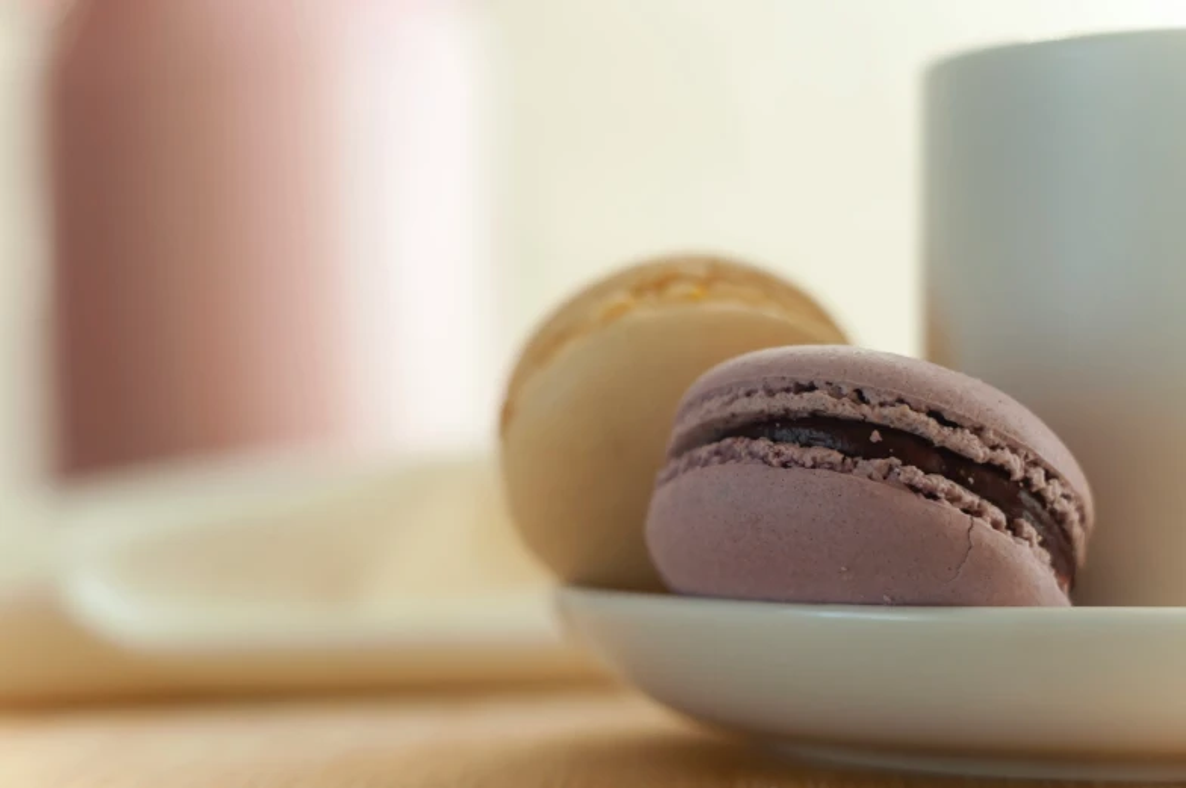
Need to know how long the macaron bottom shell at (834, 542) is before moving on.
A) 0.082 m B) 0.042 m
B) 0.042 m
Need the farther of the beige macaron at (628, 401) and the chocolate filling at (925, 462) from the camera.
A) the beige macaron B) the chocolate filling
A) the beige macaron
The purple macaron at (864, 486) — real length?
A) 0.045 m B) 0.027 m C) 0.017 m
A) 0.045 m
Let me know the depth of the macaron bottom shell at (834, 542).
A) 0.130 m B) 0.257 m
B) 0.257 m
From end to end, how long is the chocolate filling at (925, 462)?
A) 0.375 m B) 0.038 m C) 0.175 m D) 0.082 m
B) 0.038 m
